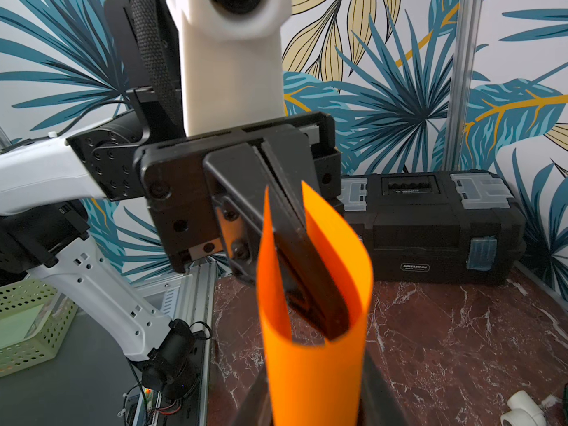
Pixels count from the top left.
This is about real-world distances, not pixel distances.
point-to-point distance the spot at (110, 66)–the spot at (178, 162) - 0.581m
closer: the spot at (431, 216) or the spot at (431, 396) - The spot at (431, 396)
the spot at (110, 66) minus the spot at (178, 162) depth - 0.442m
